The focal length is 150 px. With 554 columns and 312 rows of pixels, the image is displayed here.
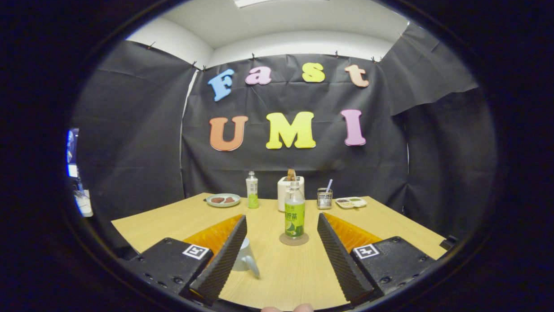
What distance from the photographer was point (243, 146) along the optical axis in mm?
987

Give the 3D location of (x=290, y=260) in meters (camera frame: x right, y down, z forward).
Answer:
(0.029, 0.298, 0.264)

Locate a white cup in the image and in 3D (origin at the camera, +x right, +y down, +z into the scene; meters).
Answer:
(246, 259), at (-0.058, 0.213, 0.189)

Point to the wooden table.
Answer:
(396,227)

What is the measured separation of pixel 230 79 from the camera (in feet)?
3.489

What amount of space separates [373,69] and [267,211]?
153.8cm

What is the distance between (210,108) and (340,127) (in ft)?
3.333

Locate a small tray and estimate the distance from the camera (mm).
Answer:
(351, 202), 637 mm

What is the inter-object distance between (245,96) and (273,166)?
25.87 inches

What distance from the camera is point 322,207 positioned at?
25.41 inches

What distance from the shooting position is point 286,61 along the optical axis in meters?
1.017

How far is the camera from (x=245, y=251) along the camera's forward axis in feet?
0.742

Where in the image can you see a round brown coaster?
(294,239)

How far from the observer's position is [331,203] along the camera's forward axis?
64.7 cm

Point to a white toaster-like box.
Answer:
[285, 191]

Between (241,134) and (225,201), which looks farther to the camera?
(241,134)

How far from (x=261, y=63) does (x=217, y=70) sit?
0.452 m

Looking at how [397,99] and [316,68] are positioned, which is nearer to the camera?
[397,99]

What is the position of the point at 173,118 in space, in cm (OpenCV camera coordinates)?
(-86.8, -35.9, 93.0)

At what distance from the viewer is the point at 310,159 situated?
2.996ft

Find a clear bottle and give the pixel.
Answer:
[294, 212]

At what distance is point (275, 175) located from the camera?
935 mm

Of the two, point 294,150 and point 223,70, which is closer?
point 294,150
